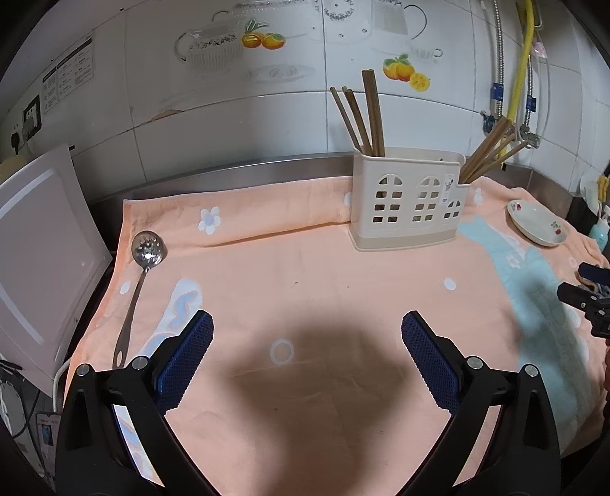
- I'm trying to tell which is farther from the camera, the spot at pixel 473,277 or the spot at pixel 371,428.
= spot at pixel 473,277
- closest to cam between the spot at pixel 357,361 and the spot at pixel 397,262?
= spot at pixel 357,361
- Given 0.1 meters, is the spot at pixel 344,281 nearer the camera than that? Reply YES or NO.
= NO
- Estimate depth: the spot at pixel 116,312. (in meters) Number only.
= 0.248
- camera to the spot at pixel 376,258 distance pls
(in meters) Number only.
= 0.328
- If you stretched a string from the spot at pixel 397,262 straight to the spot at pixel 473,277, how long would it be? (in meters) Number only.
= 0.125
